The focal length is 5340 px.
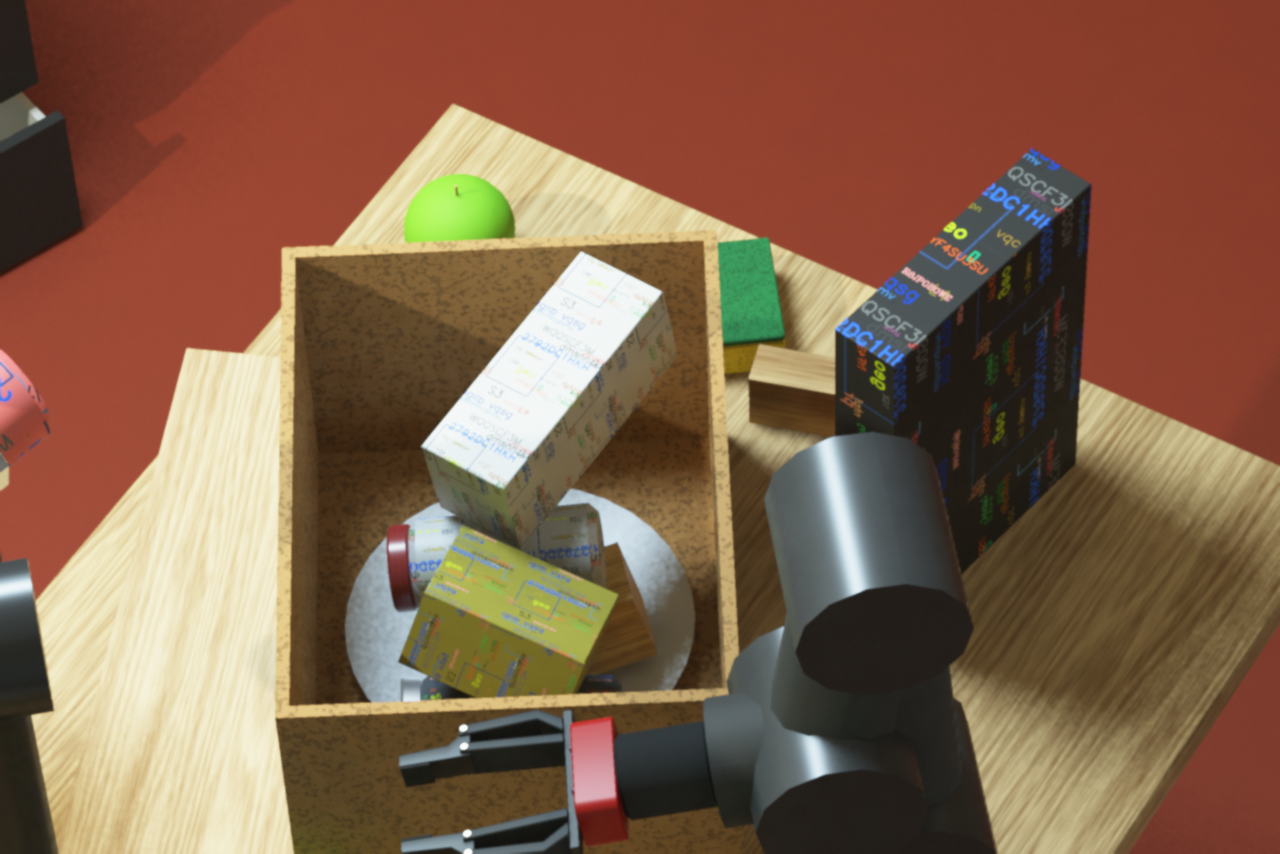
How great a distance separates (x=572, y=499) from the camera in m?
3.79

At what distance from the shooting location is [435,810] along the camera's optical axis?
138.47 inches

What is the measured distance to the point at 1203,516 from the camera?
12.448ft

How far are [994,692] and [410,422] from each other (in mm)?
467

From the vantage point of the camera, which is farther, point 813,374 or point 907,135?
point 907,135

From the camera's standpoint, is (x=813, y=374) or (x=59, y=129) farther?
(x=59, y=129)

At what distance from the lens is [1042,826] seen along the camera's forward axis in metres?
3.63

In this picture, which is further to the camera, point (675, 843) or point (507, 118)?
point (507, 118)

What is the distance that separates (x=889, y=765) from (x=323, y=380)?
69.8cm

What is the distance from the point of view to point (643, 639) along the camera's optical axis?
12.052 ft

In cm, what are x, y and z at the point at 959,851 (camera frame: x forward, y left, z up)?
(335.4, -20.1, -26.7)

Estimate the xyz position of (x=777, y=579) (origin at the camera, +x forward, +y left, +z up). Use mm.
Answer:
(3770, -97, -108)

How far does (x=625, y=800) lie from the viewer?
329.7cm

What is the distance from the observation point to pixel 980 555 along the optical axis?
3776mm

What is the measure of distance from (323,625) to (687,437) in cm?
30.4

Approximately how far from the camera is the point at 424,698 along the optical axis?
358.5 cm

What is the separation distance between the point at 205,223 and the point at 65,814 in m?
1.37
